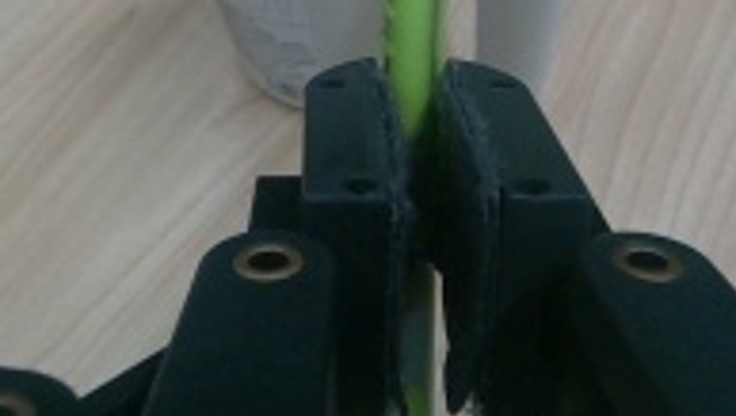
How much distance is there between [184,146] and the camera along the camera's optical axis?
0.845 feet

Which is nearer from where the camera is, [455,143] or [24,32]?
[455,143]

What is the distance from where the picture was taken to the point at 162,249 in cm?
24.2

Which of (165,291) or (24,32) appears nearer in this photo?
(165,291)

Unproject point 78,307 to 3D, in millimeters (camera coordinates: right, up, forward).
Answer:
(-82, -28, 235)

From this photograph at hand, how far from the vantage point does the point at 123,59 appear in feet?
0.90

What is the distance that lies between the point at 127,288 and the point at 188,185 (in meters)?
0.04

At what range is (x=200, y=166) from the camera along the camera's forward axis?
9.98 inches

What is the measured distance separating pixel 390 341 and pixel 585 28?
0.684 feet

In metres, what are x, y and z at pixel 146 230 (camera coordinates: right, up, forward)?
(-0.066, -0.006, 0.245)

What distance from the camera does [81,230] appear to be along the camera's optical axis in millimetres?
246

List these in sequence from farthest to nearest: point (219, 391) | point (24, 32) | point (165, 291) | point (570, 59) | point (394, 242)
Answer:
point (24, 32), point (570, 59), point (165, 291), point (394, 242), point (219, 391)

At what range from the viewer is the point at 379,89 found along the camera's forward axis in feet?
0.34

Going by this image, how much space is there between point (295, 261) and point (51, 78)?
229mm

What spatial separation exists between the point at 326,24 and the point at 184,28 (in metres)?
0.08

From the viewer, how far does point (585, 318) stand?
7.4 cm

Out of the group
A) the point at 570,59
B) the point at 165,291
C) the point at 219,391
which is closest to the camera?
the point at 219,391

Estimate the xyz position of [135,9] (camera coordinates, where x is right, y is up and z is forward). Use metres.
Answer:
(-0.083, 0.071, 0.286)

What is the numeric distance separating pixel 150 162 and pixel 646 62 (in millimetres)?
158

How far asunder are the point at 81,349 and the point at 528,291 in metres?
0.18

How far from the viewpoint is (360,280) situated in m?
0.08

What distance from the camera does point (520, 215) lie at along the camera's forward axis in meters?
0.08

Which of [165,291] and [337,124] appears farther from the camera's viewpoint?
[165,291]
